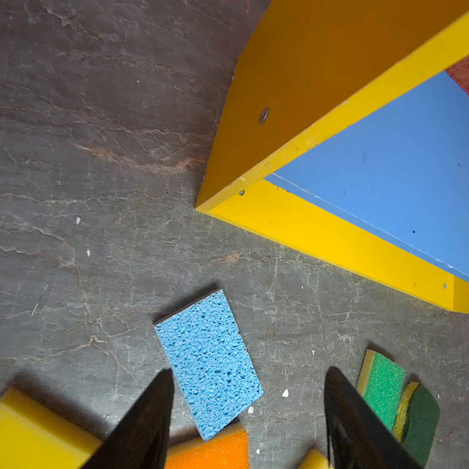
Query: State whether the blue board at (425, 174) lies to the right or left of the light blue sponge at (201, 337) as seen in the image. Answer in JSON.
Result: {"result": "right"}
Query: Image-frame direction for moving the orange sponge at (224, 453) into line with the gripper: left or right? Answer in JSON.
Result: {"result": "right"}
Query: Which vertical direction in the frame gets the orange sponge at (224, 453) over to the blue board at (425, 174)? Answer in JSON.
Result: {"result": "up"}
